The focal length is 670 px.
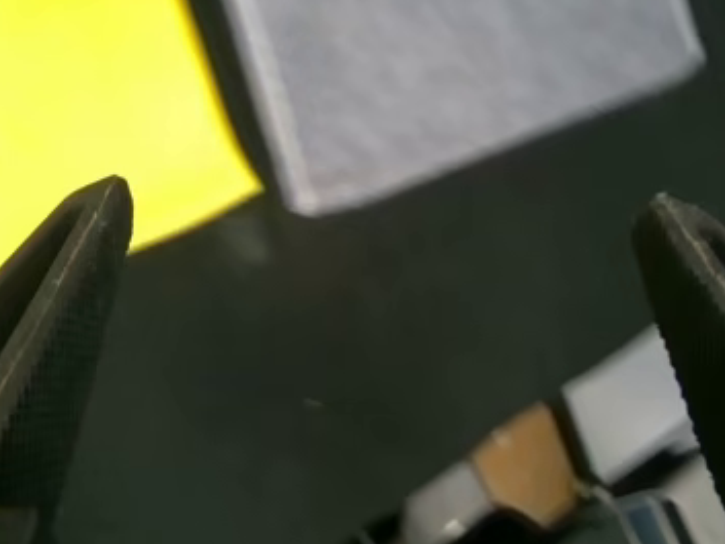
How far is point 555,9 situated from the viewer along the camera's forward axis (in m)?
0.438

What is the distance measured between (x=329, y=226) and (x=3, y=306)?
11.42 inches

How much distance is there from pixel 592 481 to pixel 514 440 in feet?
0.270

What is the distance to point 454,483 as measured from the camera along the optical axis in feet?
1.420

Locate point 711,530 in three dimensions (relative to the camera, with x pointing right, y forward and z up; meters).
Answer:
(0.239, 0.470, -0.178)

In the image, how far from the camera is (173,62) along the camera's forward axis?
1.049 feet

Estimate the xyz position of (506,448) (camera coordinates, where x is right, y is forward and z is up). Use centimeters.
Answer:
(9.4, 44.8, -11.7)

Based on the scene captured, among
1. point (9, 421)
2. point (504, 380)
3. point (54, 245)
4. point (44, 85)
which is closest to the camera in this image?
point (9, 421)

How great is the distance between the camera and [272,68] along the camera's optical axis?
1.132 feet

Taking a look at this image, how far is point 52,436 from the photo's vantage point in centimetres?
8.3

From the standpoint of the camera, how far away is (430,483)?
0.400 meters

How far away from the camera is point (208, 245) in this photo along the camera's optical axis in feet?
1.110

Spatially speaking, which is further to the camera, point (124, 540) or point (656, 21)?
point (656, 21)

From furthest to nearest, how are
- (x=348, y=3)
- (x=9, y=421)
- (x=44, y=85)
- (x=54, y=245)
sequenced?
(x=348, y=3) → (x=44, y=85) → (x=54, y=245) → (x=9, y=421)

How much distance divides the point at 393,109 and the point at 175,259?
149 mm

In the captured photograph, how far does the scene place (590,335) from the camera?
46.0 cm

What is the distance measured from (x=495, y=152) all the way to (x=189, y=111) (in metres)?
0.197

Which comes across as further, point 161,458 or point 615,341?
point 615,341

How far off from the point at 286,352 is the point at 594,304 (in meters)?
0.225

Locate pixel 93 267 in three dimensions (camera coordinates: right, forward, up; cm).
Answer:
(-4.0, 9.6, 0.1)

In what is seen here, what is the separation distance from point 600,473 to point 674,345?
417 mm

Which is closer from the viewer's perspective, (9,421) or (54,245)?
(9,421)

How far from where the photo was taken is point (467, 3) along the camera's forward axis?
404 millimetres
